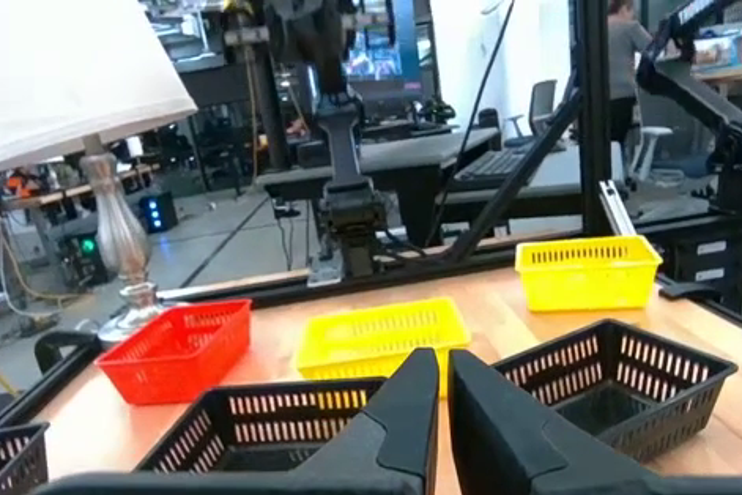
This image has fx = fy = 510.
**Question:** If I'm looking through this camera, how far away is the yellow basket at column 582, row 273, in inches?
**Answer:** The camera is 22.1 inches from the yellow basket at column 582, row 273.

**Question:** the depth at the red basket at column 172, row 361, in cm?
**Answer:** 48.7 centimetres, roughly.

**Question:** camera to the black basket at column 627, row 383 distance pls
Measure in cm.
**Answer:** Roughly 41.3 centimetres.

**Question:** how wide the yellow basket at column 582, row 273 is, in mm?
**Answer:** I'd say 141 millimetres.

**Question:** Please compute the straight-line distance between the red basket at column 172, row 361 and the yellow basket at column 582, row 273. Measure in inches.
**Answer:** Somewhere around 17.1 inches.

